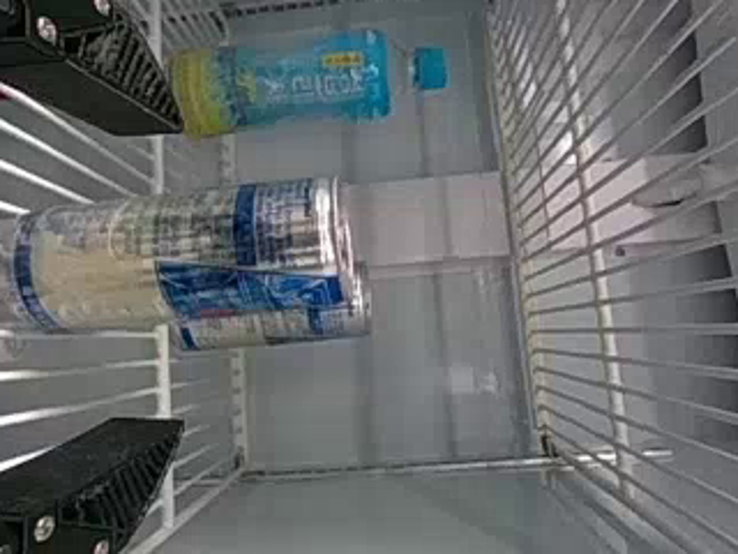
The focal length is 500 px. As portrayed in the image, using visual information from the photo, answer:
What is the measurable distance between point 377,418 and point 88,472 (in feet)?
1.241

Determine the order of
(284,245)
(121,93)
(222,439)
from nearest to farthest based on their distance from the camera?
(121,93)
(284,245)
(222,439)

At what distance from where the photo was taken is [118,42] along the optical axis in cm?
13.4

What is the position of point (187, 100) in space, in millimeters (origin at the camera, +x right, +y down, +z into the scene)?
(-134, -131, 369)

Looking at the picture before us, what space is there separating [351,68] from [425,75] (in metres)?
0.059

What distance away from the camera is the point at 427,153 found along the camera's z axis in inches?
20.34

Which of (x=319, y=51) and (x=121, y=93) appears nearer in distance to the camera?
(x=121, y=93)

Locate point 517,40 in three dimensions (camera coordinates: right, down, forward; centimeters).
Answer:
(13.0, -20.7, 43.5)

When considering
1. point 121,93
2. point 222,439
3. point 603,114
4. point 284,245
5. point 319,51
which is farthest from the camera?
point 222,439

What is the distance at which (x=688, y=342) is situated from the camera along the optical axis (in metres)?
0.475

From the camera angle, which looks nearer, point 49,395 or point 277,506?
point 277,506

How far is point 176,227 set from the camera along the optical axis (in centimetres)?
18.9

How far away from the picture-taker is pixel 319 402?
0.489 metres

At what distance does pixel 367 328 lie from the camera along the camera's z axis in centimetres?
32.7

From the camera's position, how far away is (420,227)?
494 mm

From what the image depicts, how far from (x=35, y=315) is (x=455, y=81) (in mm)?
452

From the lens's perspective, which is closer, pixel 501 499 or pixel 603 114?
pixel 603 114

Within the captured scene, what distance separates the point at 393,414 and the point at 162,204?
1.136 ft

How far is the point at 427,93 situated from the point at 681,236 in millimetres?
285

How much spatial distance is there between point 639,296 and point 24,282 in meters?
0.277

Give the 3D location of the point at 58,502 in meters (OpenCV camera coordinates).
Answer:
(-0.068, 0.049, 0.109)

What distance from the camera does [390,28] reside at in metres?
0.527

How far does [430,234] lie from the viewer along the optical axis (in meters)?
0.492
